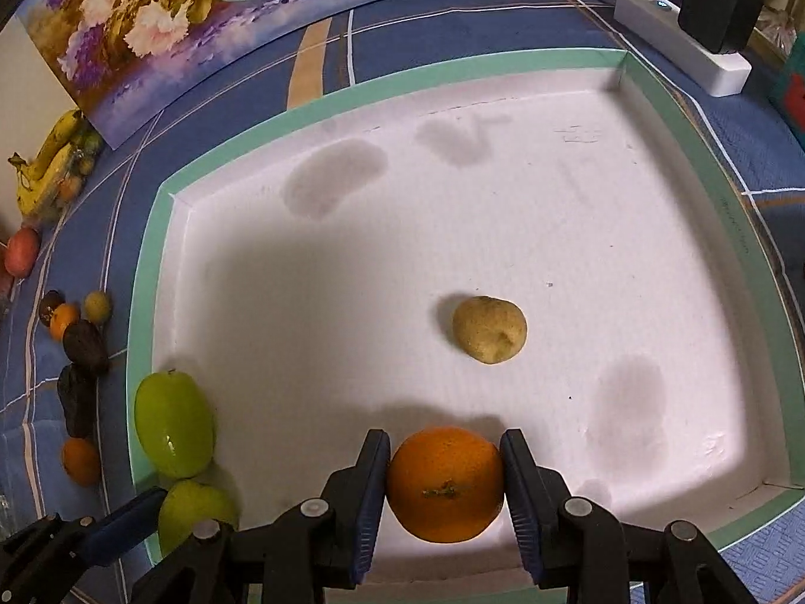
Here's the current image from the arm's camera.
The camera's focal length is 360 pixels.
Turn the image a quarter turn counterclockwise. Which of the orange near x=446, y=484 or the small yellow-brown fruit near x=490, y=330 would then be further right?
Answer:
the orange
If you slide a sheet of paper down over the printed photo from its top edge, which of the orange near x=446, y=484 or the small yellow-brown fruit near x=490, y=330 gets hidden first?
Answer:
the small yellow-brown fruit
